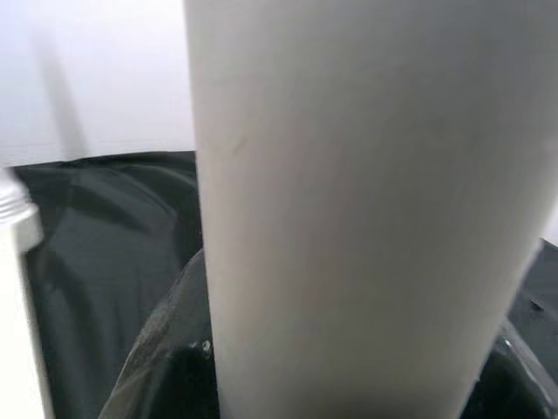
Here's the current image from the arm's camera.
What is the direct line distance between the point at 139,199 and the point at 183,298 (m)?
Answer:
roughly 0.419 m
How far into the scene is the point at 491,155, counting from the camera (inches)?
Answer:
Its depth is about 1.7 in.
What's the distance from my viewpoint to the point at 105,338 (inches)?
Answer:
10.2 in from the camera.
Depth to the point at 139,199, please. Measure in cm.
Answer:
Looks like 44.9 cm.
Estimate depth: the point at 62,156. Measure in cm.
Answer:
Looks like 51.7 cm.
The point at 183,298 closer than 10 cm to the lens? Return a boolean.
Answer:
true
